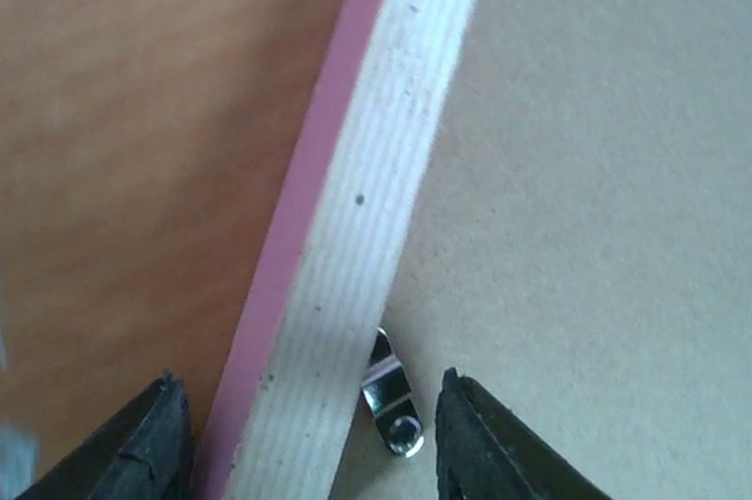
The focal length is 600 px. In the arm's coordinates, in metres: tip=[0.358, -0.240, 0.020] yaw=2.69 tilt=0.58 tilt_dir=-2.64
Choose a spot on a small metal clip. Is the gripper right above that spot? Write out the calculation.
Small metal clip: pixel (387, 390)
Spot straight below the gripper: (313, 416)
Gap right in the picture ≈ 0.015 m
Gap up in the picture ≈ 0.002 m
Picture right, in the arm's axes = (cos(yaw), sin(yaw)) = (cos(2.69), sin(2.69)) = (-0.900, 0.436)
Picture up, in the arm's axes = (-sin(yaw), cos(yaw)) = (-0.436, -0.900)
Move = gap right * picture right + gap up * picture up = 0.015 * (-0.900, 0.436) + 0.002 * (-0.436, -0.900) = (-0.014, 0.005) m
Target = tip + move = (0.358, -0.240) + (-0.014, 0.005) = (0.344, -0.235) m
Distance to move = sqrt((-0.014)^2 + 0.005^2) = 0.015 m
Lined up (within 0.02 m)? 0.015 < 0.02, so yes
